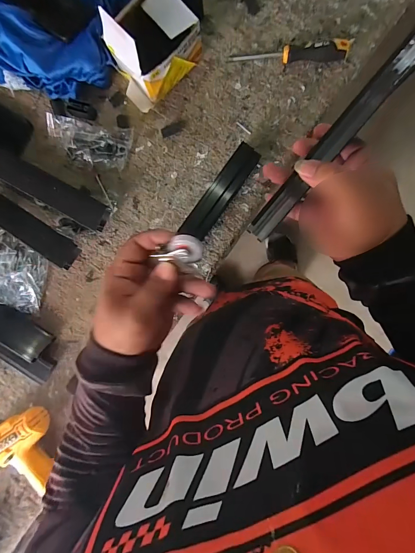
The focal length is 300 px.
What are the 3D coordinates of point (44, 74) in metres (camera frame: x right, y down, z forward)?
(-0.267, -0.333, 0.497)

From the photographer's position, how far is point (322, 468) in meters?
0.175

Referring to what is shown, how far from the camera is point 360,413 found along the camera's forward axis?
0.617 ft

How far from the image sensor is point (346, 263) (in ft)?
0.947

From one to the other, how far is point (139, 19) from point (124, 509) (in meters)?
0.616

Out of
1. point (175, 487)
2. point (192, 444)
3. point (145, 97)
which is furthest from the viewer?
point (145, 97)

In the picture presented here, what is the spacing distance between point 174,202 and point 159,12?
0.284 metres

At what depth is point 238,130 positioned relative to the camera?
543mm

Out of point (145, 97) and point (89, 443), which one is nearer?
point (89, 443)

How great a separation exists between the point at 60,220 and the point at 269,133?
1.363ft

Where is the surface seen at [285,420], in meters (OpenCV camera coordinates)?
(0.055, 0.102, 0.214)

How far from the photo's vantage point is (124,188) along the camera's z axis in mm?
561

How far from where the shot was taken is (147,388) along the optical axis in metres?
0.350

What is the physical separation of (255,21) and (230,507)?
68.4 cm

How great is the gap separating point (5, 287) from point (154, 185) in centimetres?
33.7

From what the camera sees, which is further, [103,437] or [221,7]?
[221,7]

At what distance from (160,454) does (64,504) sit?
0.536ft

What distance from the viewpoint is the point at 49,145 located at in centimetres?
55.9

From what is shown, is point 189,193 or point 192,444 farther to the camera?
point 189,193

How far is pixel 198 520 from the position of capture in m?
0.182

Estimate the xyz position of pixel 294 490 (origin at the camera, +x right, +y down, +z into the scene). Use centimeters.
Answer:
(5.0, 12.3, 17.4)

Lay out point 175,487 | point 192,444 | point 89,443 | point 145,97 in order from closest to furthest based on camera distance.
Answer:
point 175,487, point 192,444, point 89,443, point 145,97

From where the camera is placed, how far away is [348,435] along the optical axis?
18.1 centimetres
